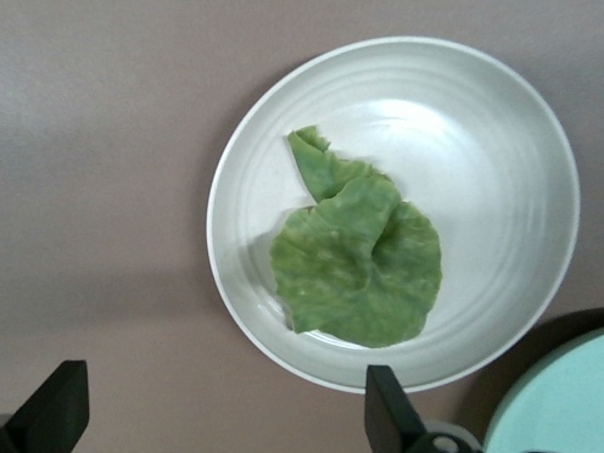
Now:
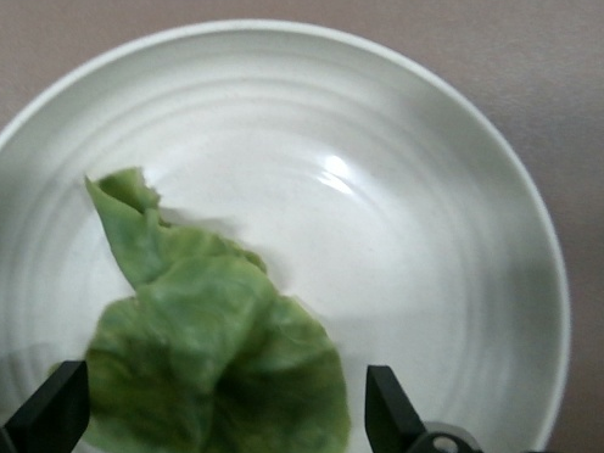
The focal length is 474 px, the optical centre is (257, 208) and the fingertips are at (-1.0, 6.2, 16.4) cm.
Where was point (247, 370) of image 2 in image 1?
[384, 245]
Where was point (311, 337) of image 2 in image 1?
[421, 225]
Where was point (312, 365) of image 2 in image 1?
[423, 241]
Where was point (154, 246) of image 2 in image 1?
[329, 173]
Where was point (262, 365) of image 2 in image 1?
[393, 242]
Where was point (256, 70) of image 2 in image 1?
[399, 63]
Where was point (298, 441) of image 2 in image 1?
[413, 286]
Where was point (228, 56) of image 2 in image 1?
[385, 55]
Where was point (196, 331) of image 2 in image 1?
[360, 223]
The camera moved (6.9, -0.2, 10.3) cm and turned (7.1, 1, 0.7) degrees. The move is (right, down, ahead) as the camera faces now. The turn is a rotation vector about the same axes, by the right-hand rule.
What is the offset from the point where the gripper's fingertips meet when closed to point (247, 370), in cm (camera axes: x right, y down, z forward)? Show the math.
Match in image 1: (384, 245)
Lens distortion: small
Without the rotation = (384, 245) rotated by (-7.1, -1, -0.7) degrees = (378, 303)
Shift in x = 378 − 247 = 131 px
Pixels from centre = 378 − 257 = 121 px
Depth = (focal length × move right − pixels from centre × move ahead) / shift = (474 × 6.9 − 121 × 10.3) / 131 = (3270.6 − 1246.3) / 131 = 2024.3 / 131 = 15.5 cm
Right of the camera = (x − centre x) × depth / focal length = (247 − 257) × 15.5 / 474 = -0.3 cm
Down from the camera = (y − centre y) × depth / focal length = (370 − 208) × 15.5 / 474 = 5.3 cm
Offset = (right, down, depth) − fingertips = (-0.3, 5.3, 15.5) − (-1.0, 6.2, 16.4) = (0.7, -0.9, -0.9) cm
Between the fingers? maybe
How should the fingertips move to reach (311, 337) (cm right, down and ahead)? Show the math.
Match in image 1: (421, 225)
Lens distortion: small
Without the rotation = (421, 225) rotated by (-7.1, -1, -0.7) degrees = (414, 282)
Shift in x = 414 − 311 = 103 px
Pixels from centre = 414 − 257 = 157 px
Depth = (focal length × move right − pixels from centre × move ahead) / shift = (474 × 6.9 − 157 × 10.3) / 103 = (3270.6 − 1617.1) / 103 = 1653.5 / 103 = 16.1 cm
Right of the camera = (x − centre x) × depth / focal length = (311 − 257) × 16.1 / 474 = 1.8 cm
Down from the camera = (y − centre y) × depth / focal length = (337 − 208) × 16.1 / 474 = 4.4 cm
Offset = (right, down, depth) − fingertips = (1.8, 4.4, 16.1) − (-1.0, 6.2, 16.4) = (2.8, -1.8, -0.3) cm
Between the fingers? no
